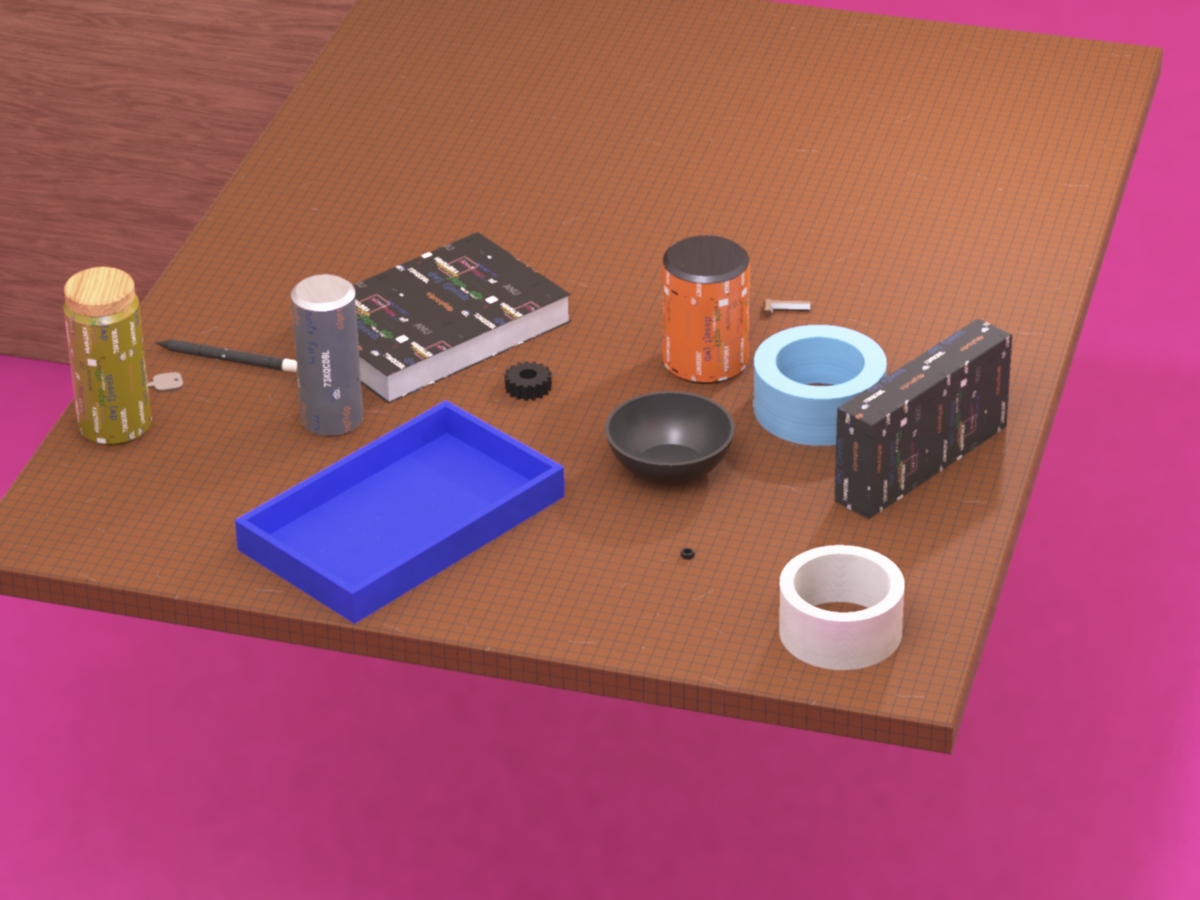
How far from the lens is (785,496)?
2.877 metres

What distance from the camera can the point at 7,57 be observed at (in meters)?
3.960

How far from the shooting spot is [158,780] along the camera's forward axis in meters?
3.571

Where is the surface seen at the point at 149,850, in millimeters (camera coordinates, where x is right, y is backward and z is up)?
(-449, -3484, -400)

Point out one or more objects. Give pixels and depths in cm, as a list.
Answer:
- tray (399, 510): 286.4 cm
- gear (528, 381): 299.4 cm

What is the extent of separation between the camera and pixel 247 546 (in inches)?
110.79

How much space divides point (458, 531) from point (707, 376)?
31.9 cm

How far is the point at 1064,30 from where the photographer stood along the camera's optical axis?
484.2 centimetres

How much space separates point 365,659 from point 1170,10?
177.3cm

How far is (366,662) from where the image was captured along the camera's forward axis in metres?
3.723

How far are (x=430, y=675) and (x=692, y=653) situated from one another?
1028mm

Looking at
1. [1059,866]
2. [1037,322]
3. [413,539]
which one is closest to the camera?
[413,539]

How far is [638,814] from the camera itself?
3517 mm

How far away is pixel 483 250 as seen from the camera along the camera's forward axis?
10.303ft

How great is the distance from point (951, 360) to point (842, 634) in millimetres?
309

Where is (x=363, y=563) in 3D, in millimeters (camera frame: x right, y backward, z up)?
(-190, -2806, -91)

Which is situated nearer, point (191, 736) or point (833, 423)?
point (833, 423)

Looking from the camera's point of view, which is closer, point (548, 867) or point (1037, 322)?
point (1037, 322)
